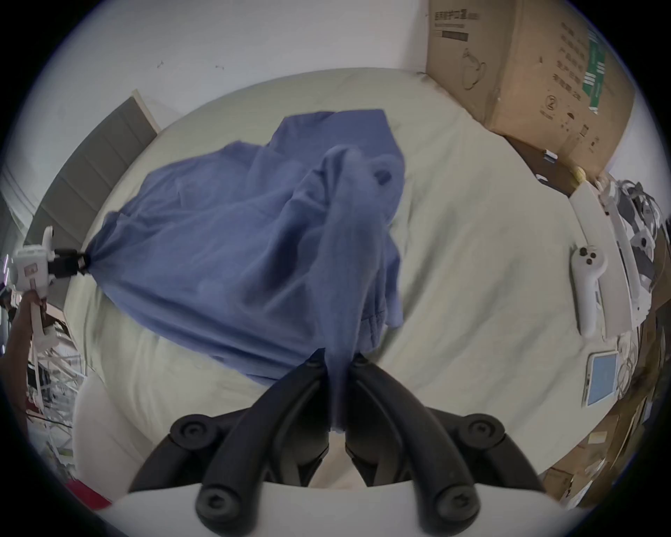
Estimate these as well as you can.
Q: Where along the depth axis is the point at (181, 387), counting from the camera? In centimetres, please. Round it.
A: 14
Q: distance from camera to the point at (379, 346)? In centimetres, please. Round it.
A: 15
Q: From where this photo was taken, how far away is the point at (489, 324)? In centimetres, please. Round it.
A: 14
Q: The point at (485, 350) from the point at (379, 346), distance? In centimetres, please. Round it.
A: 10
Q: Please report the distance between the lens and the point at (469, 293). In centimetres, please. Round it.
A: 15
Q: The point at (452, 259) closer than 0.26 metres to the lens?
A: Yes
